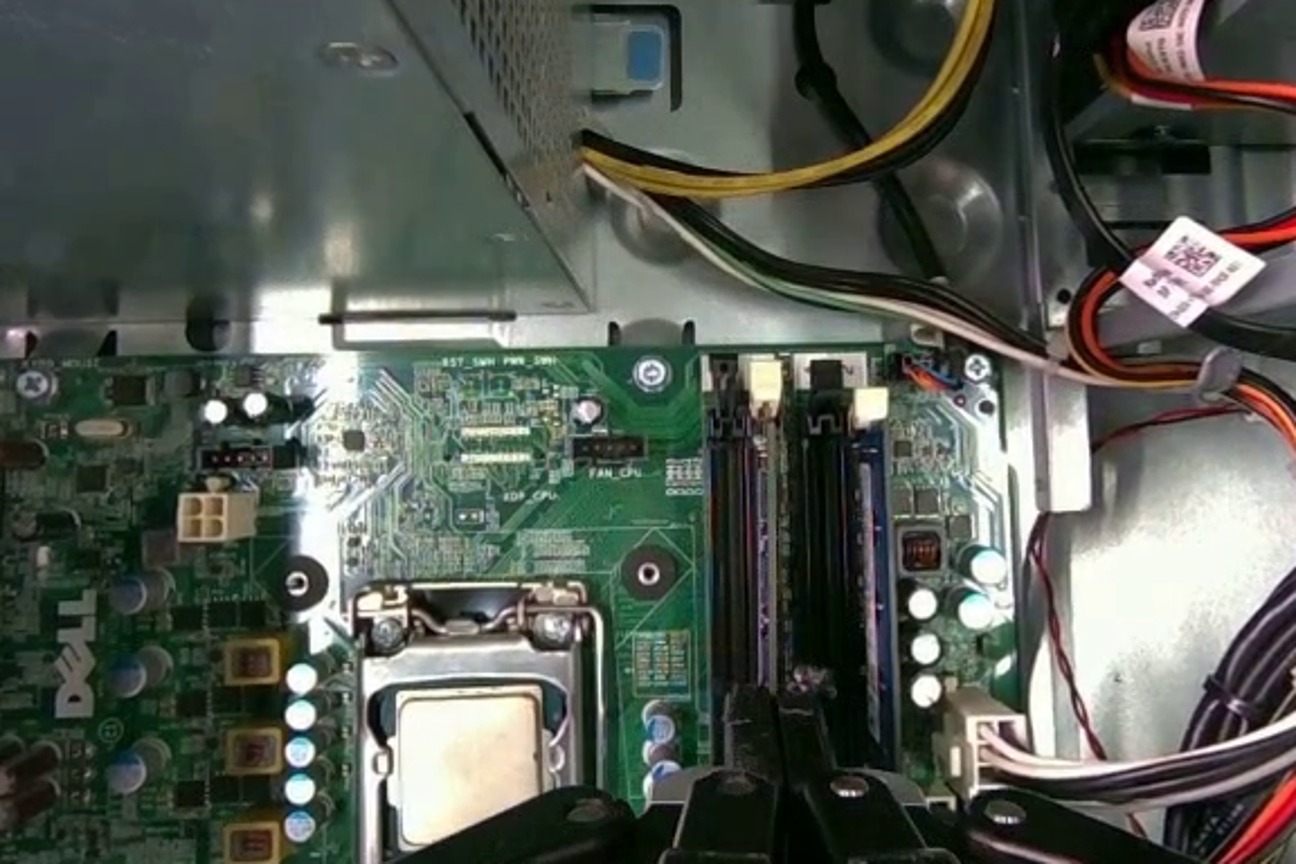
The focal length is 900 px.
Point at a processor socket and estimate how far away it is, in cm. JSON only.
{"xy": [462, 739], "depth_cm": 18.4}
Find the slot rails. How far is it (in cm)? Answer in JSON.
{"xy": [777, 527], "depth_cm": 19.0}
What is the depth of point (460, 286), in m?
0.172
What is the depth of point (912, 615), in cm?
18.5
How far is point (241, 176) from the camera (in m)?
0.100
